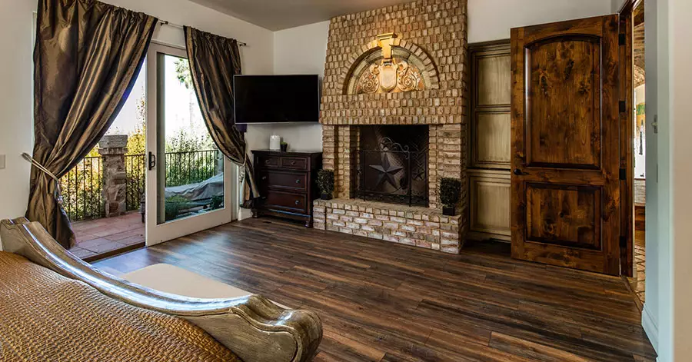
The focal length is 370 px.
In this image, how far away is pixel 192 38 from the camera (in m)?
4.34

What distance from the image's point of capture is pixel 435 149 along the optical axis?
4.37 metres

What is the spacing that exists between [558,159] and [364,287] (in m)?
2.14

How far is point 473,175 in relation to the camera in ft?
14.7

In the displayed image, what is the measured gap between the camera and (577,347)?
7.06ft

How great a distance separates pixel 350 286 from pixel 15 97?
3.20 metres

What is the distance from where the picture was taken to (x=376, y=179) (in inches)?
193

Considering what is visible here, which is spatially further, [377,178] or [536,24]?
[377,178]

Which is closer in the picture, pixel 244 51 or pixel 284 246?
pixel 284 246

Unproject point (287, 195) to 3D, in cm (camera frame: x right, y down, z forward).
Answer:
(-81, 20, 516)

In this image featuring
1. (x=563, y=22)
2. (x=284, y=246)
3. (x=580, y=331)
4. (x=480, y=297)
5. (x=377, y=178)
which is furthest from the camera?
(x=377, y=178)

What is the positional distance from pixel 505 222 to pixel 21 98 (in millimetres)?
4883

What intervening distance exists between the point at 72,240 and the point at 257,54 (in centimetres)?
334

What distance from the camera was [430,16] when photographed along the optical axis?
422cm

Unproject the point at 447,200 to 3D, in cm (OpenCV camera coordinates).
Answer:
(109, 21, 401)

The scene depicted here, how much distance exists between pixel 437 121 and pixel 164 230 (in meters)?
3.37

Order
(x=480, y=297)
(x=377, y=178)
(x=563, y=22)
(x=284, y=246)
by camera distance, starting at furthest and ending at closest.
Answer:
1. (x=377, y=178)
2. (x=284, y=246)
3. (x=563, y=22)
4. (x=480, y=297)

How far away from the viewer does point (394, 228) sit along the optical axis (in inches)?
171

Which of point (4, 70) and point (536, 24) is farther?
point (536, 24)

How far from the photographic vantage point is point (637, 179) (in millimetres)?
5258

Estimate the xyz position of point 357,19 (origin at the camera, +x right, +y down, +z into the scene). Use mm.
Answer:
(142, -2063, 4738)

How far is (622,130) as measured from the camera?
3186 millimetres

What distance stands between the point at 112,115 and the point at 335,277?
2.67 meters
